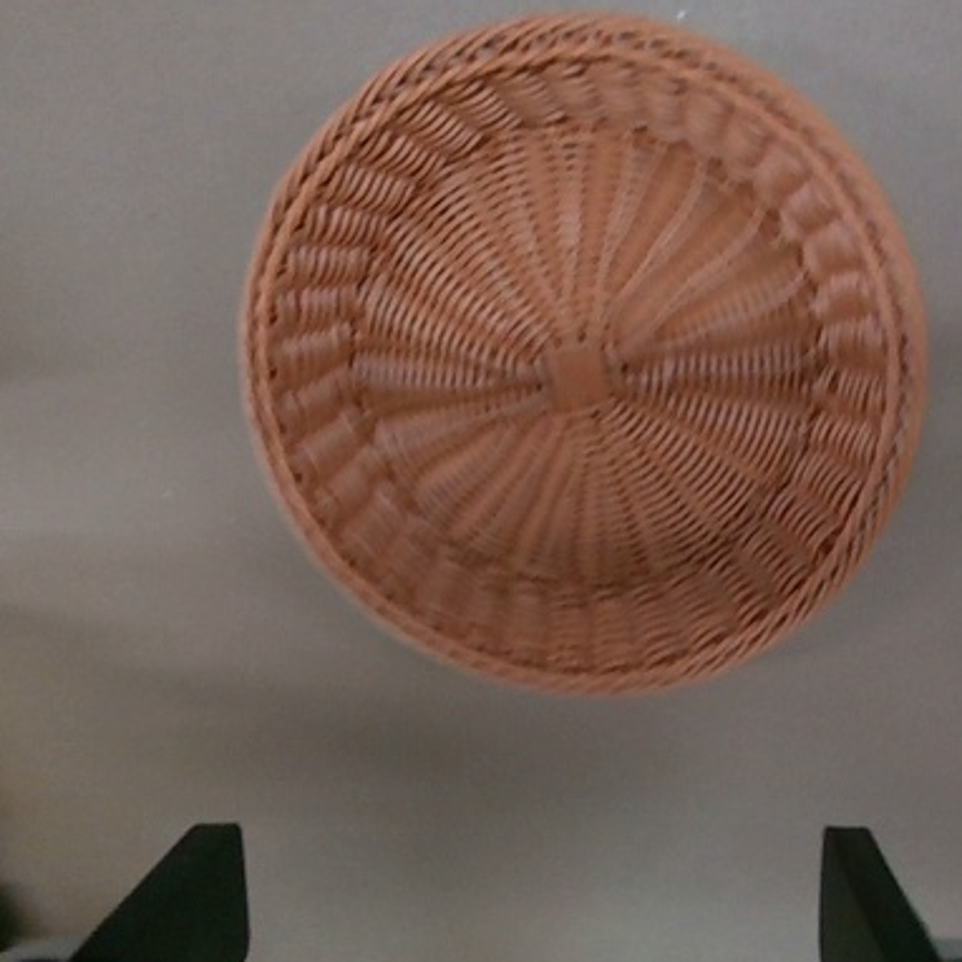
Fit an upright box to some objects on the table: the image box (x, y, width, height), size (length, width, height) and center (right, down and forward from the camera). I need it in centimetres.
- brown wicker basket: [244, 15, 680, 678], [28.0, 27.7, 5.9], [4.6, -4.6, 44.0] cm

